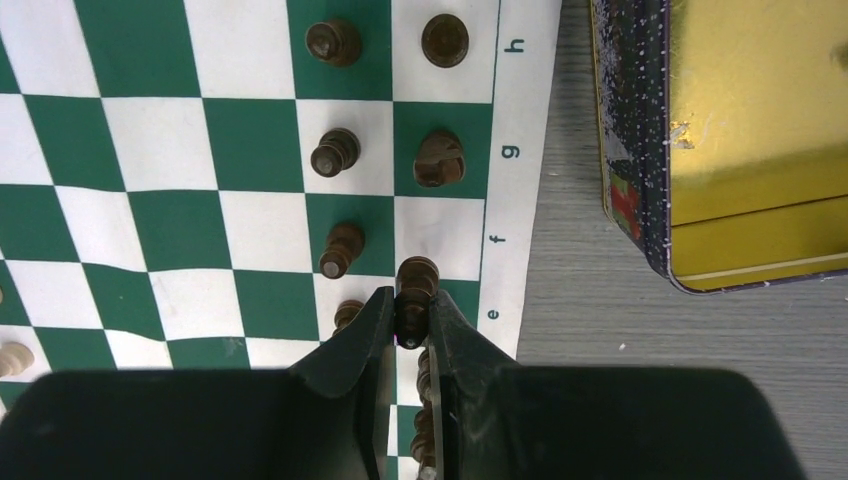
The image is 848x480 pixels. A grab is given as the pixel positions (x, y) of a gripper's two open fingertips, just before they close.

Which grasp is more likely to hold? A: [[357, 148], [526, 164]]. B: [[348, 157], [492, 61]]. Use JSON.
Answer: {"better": "A", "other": "slips"}

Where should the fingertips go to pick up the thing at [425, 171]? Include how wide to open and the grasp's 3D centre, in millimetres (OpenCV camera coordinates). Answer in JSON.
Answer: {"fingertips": [[439, 104], [443, 192]], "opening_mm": 32, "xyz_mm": [8, -35, 158]}

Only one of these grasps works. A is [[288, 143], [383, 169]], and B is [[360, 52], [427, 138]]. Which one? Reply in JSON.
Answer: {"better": "A", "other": "misses"}

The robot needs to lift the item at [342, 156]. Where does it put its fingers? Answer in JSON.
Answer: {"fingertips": [[303, 109], [374, 185]]}

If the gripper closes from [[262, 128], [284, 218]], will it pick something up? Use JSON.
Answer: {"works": false, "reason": "misses"}

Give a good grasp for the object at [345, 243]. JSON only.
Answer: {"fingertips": [[304, 224], [382, 264]]}

